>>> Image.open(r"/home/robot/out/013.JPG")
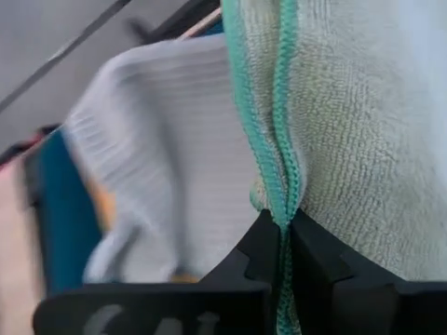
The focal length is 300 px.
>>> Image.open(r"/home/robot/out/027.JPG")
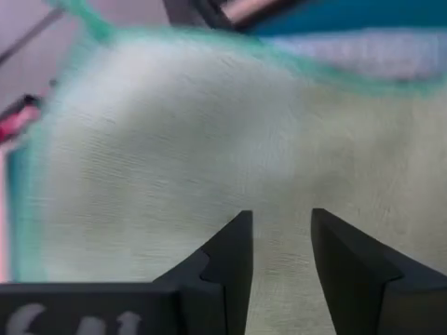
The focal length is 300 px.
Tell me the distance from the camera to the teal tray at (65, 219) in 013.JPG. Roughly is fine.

0.25 metres

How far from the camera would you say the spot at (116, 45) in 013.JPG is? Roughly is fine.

1.67 metres

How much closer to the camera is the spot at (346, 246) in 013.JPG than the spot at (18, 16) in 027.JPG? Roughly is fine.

1.96 metres

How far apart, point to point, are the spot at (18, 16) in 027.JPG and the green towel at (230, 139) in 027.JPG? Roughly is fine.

2.46 metres

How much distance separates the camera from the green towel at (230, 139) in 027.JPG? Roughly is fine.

0.16 metres

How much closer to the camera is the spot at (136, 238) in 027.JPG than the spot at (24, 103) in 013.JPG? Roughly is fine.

1.81 metres

